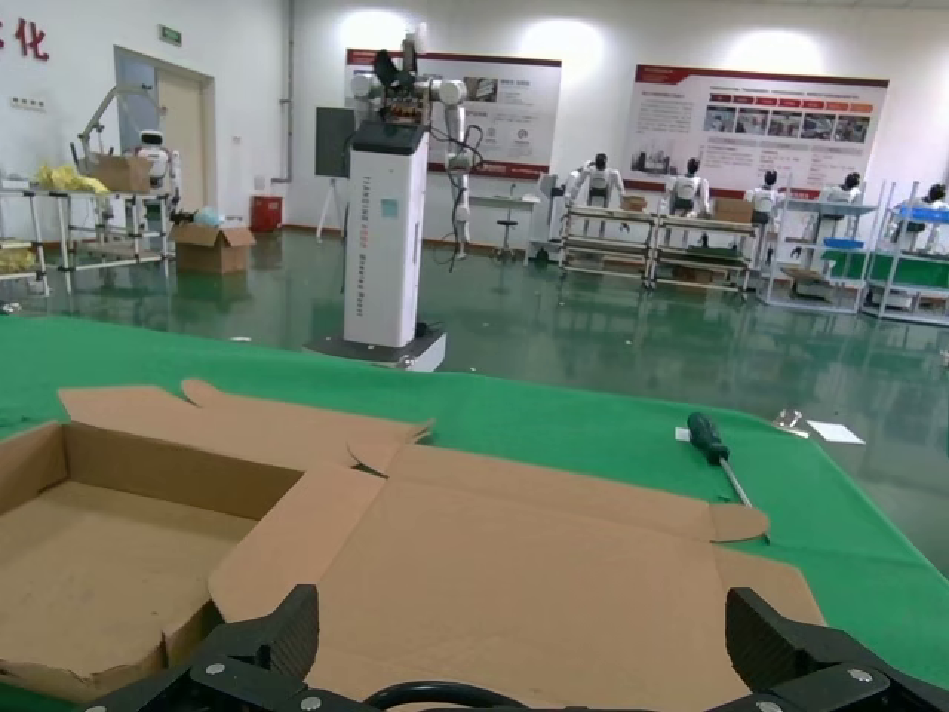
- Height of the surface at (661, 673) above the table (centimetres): 5.0
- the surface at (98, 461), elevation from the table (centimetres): 2.5
